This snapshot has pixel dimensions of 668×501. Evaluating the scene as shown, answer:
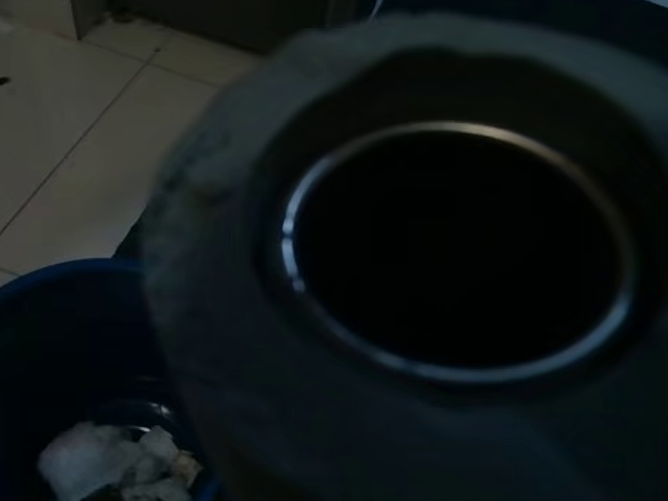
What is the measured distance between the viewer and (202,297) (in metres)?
0.067

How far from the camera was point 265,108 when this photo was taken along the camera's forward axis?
77mm

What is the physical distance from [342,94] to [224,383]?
0.039 m

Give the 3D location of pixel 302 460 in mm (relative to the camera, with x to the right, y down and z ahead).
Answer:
(-3, 22, 60)

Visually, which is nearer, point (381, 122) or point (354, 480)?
point (354, 480)

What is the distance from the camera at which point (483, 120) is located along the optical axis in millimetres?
83

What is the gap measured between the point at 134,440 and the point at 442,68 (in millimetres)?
761

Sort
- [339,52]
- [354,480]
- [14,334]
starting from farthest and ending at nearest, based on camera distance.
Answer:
[14,334]
[339,52]
[354,480]

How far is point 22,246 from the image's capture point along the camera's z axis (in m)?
0.937

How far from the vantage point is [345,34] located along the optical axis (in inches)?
3.23

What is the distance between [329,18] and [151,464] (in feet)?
2.939

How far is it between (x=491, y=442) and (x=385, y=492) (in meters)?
0.012

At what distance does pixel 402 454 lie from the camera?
0.061 meters

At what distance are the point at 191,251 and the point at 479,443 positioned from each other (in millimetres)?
38

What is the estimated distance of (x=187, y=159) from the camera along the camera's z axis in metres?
0.076

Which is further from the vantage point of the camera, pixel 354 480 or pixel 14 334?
pixel 14 334

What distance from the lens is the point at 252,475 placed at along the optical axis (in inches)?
2.47

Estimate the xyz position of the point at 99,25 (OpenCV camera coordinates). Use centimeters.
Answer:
(-50.0, -47.6, 128.9)

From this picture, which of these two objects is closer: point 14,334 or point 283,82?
point 283,82

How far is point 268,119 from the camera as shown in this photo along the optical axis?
0.076m

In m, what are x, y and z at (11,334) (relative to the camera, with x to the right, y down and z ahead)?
(-0.326, 0.085, 0.588)

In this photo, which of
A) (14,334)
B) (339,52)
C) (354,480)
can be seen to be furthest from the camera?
(14,334)

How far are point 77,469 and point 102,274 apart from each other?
0.791 feet
